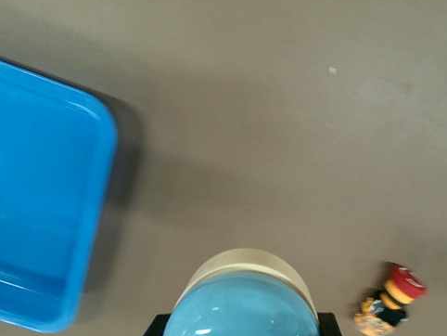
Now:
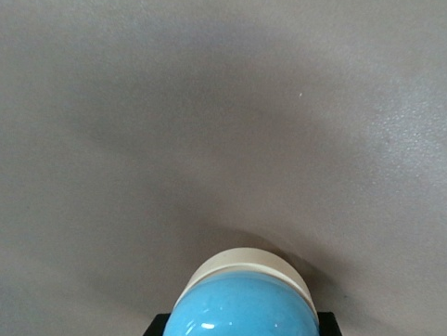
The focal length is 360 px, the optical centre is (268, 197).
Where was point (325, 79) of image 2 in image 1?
[373, 100]
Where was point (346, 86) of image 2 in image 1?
[382, 102]
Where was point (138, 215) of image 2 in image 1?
[298, 178]
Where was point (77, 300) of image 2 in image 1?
[273, 225]
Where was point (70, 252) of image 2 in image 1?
[267, 202]
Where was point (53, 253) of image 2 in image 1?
[259, 205]
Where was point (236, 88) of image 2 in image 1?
[335, 112]
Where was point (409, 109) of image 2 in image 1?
[410, 105]
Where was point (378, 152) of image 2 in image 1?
[401, 126]
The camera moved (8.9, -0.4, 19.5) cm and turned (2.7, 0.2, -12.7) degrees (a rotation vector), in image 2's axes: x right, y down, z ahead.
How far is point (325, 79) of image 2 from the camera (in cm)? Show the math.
Match in image 1: (373, 100)
Lens distortion: small
Corrected for the turn = (373, 100) rotated by (-2.7, -0.2, 12.7) degrees = (387, 143)
Disparity in y = 143 − 79 = 64 px
Pixels from centre = 143 − 197 = -54 px
Depth = (focal length × move down − pixels from centre × move ahead) ÷ disparity = (360 × (-0.4) − (-54) × 19.5) ÷ 64 = (-144 − (-1053)) ÷ 64 = 909 ÷ 64 = 14.2 cm
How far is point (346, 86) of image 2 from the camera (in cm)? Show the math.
Match in image 1: (382, 102)
Lens distortion: small
Corrected for the turn = (382, 102) rotated by (-2.7, -0.2, 12.7) degrees = (396, 147)
Disparity in y = 147 − 86 = 61 px
Pixels from centre = 147 − 197 = -50 px
Depth = (focal length × move down − pixels from centre × move ahead) ÷ disparity = (360 × (-0.4) − (-50) × 19.5) ÷ 61 = (-144 − (-975)) ÷ 61 = 831 ÷ 61 = 13.6 cm
